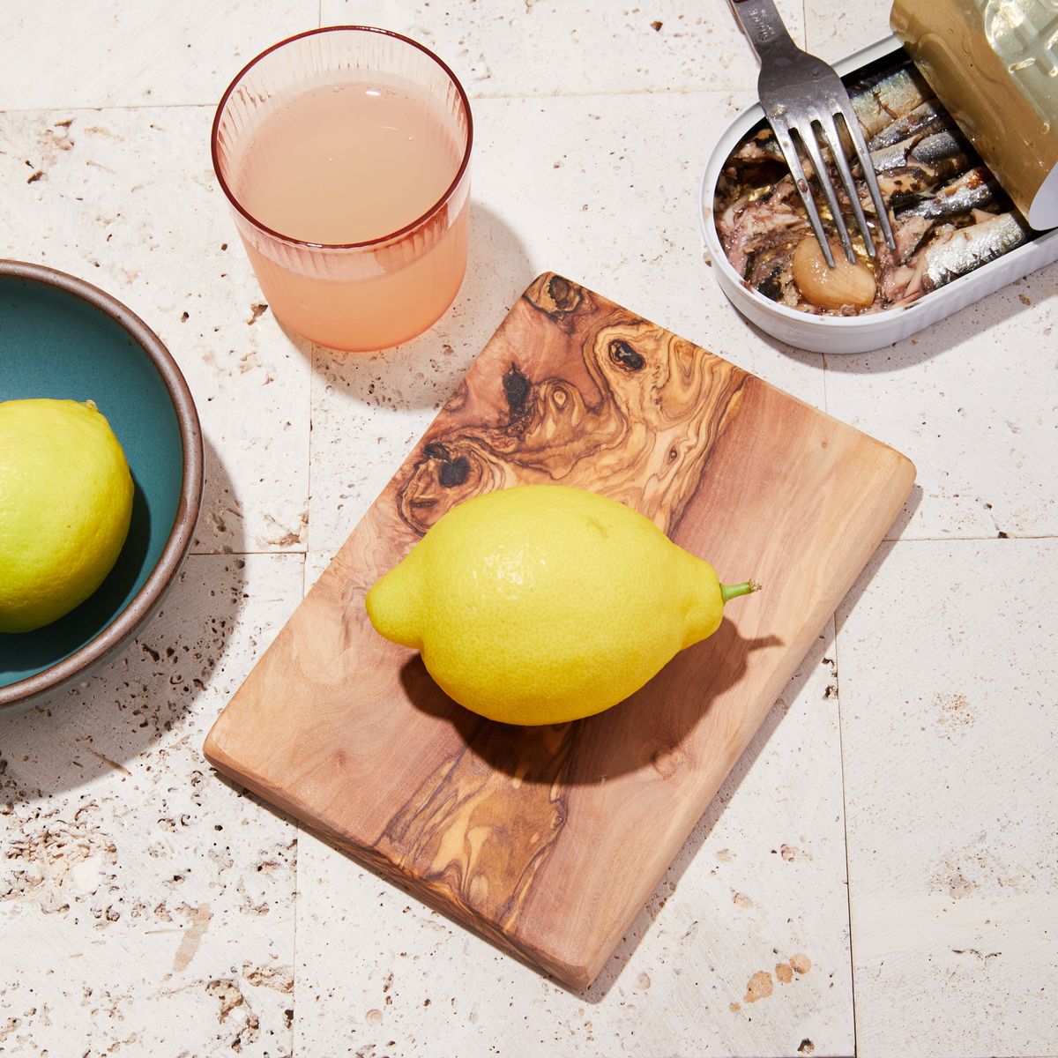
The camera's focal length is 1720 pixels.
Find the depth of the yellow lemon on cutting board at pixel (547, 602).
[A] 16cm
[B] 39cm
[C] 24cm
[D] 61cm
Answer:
B
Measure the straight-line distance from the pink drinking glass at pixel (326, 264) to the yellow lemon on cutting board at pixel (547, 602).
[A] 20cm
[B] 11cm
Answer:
B
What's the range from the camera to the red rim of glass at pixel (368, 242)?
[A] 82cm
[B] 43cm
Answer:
B
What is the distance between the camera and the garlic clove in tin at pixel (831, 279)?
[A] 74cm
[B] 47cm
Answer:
B
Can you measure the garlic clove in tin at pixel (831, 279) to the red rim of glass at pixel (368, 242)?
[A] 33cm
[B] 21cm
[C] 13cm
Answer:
C
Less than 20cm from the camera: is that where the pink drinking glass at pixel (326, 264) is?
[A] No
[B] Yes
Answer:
A
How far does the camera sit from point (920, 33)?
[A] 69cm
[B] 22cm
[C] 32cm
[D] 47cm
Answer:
D
